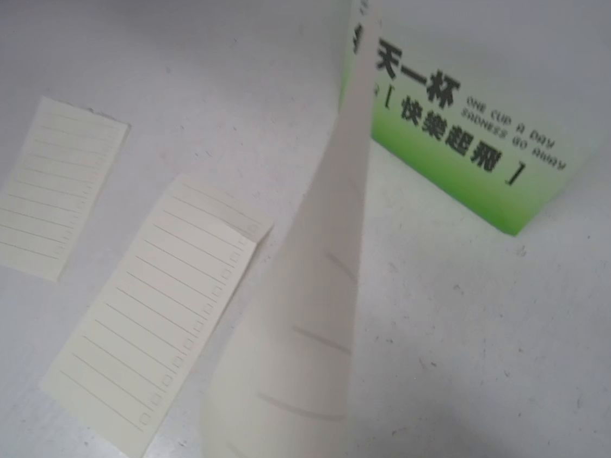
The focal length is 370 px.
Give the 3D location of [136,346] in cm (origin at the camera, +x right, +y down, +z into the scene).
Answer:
(-8.9, 5.8, 17.6)

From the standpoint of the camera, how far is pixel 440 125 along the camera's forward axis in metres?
0.197

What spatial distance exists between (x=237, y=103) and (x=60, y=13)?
0.597ft

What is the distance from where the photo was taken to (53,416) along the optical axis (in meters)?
0.160

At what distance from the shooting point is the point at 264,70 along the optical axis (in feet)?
0.848

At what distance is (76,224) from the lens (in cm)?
20.8

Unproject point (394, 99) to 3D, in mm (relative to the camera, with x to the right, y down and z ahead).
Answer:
(44, -61, 206)

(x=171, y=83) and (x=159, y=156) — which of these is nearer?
(x=159, y=156)

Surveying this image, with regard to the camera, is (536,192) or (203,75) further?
(203,75)

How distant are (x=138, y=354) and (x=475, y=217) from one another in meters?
0.190

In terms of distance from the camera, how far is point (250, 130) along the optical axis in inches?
9.33

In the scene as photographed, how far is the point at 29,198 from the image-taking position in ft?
0.712

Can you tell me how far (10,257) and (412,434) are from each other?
241mm

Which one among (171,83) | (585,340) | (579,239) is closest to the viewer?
(585,340)

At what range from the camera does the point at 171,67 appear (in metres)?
0.263

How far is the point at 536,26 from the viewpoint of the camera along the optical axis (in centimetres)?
15.1

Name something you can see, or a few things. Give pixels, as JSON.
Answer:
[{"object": "held receipt", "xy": [291, 367]}]

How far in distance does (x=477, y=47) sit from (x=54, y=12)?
313 millimetres
